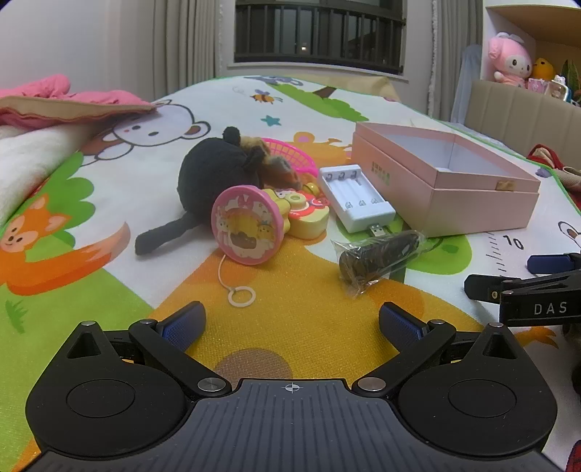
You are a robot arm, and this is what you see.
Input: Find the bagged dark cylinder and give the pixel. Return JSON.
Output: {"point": [377, 260]}
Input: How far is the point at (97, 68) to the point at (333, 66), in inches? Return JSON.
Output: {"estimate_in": 66.0}
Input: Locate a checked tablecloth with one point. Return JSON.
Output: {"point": null}
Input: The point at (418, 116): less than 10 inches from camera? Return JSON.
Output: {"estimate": false}
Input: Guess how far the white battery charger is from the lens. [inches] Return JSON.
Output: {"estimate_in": 9.8}
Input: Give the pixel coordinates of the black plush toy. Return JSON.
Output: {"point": [214, 174]}
